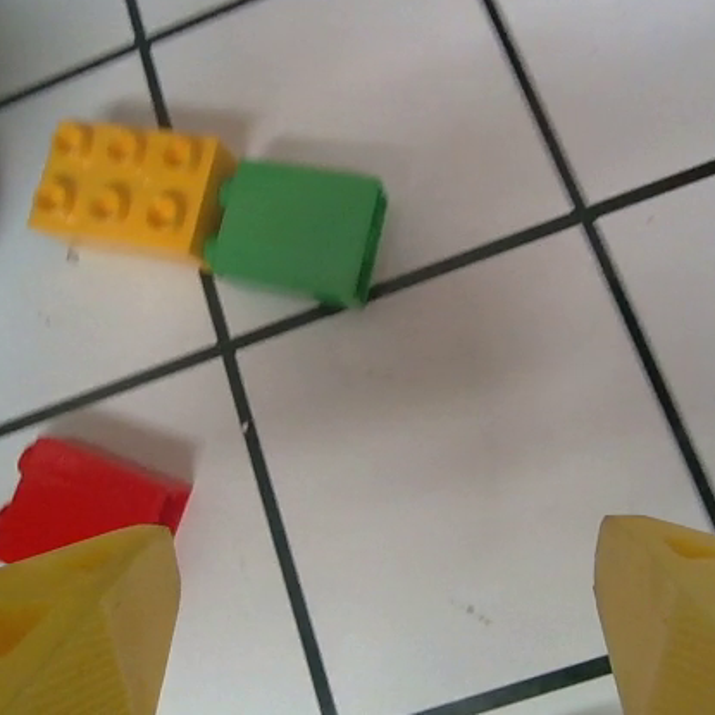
> If the image were mistakenly rotated 180 degrees, which side of centre would the yellow lego at (130,188) land on, right or left?
right
> If a horizontal line swept up the image from its bottom edge, which would it touch first, the red lego at (80,491) or the yellow lego at (130,188)?
the red lego
> Which vertical edge of the frame is the closest one to the red lego at (80,491), right or left?
left
